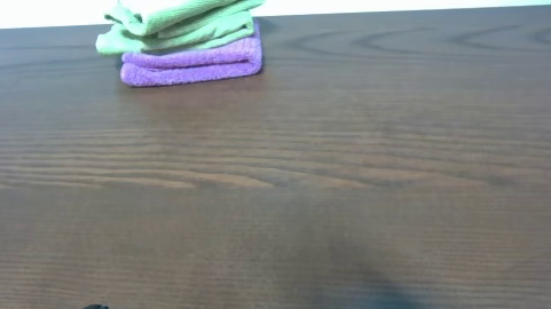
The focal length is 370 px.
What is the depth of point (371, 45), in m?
0.45
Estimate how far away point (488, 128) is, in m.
0.32
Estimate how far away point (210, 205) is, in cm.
27.8
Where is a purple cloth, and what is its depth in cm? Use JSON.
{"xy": [234, 61], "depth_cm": 40.5}
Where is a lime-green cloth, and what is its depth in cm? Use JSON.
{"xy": [178, 18], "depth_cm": 37.8}
